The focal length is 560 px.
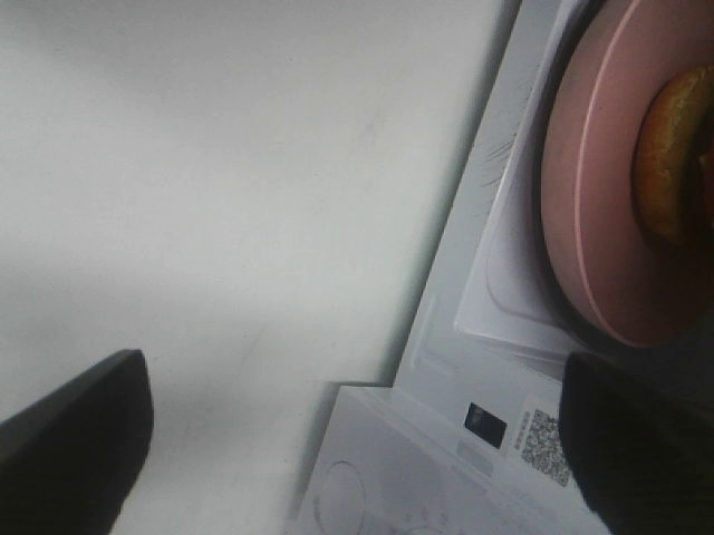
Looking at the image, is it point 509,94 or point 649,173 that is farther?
point 649,173

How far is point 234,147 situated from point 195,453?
0.146 m

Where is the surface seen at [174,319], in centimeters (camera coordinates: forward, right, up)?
(25.0, -8.2, -3.3)

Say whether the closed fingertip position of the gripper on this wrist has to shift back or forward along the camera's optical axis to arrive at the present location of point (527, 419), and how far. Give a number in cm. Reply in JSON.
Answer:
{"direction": "forward", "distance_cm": 8.4}

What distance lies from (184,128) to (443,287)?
0.135 meters

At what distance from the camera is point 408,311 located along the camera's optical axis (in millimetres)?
322

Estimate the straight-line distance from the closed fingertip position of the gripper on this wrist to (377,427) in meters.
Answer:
0.154

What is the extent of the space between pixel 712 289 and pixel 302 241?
0.258 m

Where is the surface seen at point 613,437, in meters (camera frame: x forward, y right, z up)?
(0.101, 0.046, -0.035)

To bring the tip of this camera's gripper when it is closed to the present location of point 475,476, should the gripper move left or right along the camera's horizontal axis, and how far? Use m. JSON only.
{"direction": "right", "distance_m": 0.045}

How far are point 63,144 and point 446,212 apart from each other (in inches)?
7.79

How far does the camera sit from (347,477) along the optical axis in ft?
0.889

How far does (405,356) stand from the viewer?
0.865 ft

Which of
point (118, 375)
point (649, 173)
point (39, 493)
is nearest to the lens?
point (39, 493)

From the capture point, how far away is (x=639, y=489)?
93 millimetres

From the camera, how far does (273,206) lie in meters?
0.266

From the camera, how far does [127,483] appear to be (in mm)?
110

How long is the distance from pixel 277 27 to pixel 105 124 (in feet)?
0.284

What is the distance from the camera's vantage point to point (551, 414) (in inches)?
7.76

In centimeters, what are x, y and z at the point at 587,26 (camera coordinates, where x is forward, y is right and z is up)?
(28.5, 11.6, 11.1)

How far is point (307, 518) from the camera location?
0.288 m

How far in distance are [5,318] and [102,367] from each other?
14.0 centimetres

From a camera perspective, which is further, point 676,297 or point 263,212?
point 676,297

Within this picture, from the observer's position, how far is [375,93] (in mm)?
286

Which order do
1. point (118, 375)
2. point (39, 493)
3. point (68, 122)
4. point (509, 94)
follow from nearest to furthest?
point (39, 493) → point (118, 375) → point (68, 122) → point (509, 94)

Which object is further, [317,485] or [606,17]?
[317,485]

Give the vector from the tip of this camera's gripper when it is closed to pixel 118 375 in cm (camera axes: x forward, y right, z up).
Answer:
(-1.8, -4.4, 0.8)
